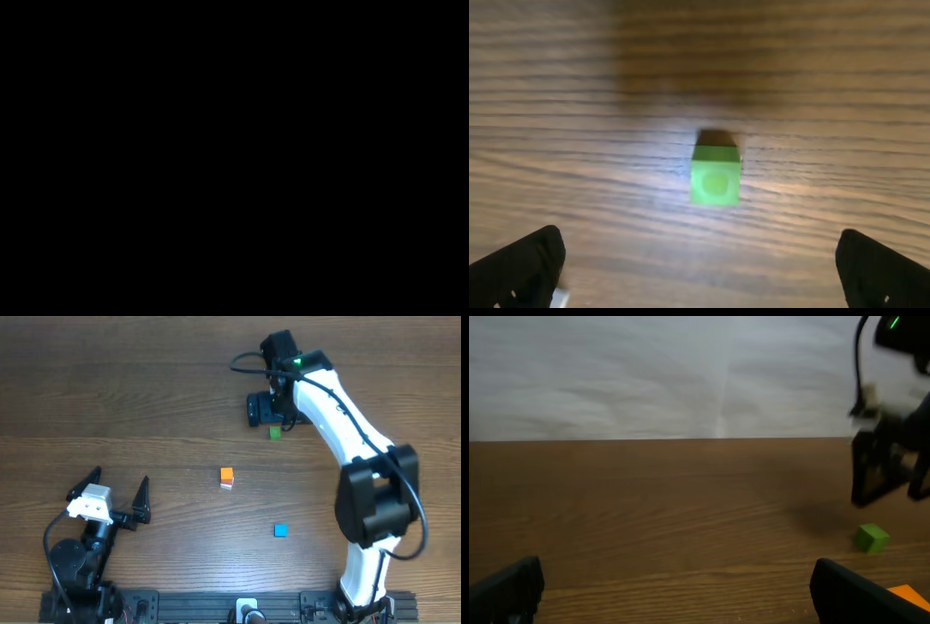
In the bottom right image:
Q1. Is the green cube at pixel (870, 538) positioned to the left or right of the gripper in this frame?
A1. right

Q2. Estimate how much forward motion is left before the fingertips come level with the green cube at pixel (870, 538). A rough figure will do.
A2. 9 inches

